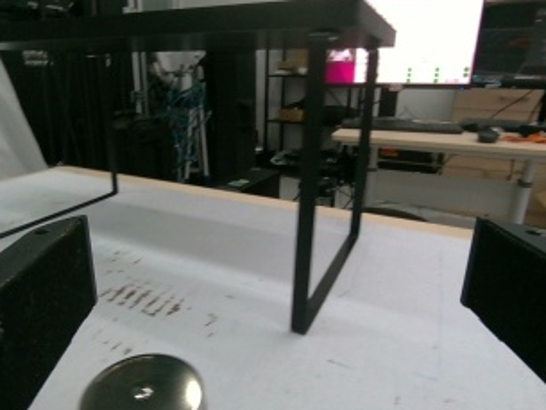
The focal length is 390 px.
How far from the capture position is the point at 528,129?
138.5 centimetres

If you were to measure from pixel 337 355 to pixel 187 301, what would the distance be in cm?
12.6

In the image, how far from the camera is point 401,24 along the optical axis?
5.081ft

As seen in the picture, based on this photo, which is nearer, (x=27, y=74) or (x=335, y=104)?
(x=27, y=74)

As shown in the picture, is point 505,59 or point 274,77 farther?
point 274,77

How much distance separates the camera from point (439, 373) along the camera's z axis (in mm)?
254

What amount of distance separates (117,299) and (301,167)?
191 mm

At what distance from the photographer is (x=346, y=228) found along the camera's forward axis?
0.48 metres

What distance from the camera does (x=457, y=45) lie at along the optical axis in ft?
4.91

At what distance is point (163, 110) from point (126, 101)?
248 mm

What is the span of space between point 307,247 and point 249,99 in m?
2.49

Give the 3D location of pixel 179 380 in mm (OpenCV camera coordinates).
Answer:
(-32, 60, 131)

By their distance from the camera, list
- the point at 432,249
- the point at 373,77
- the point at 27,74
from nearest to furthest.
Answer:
the point at 373,77
the point at 432,249
the point at 27,74

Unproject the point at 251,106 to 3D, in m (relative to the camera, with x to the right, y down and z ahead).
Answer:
(-0.150, -0.666, 2.634)

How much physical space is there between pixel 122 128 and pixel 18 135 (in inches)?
19.08

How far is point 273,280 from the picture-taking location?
0.35 meters

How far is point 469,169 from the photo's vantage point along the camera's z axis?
2210 millimetres

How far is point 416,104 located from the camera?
2.97 m

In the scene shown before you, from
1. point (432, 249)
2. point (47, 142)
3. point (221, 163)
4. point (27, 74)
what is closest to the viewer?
point (432, 249)

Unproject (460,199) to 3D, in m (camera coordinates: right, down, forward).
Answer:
(0.778, -0.022, 1.684)

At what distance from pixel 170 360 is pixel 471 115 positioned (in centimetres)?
254.9

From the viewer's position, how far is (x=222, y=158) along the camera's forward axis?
264.7cm

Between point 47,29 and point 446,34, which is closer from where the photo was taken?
point 47,29
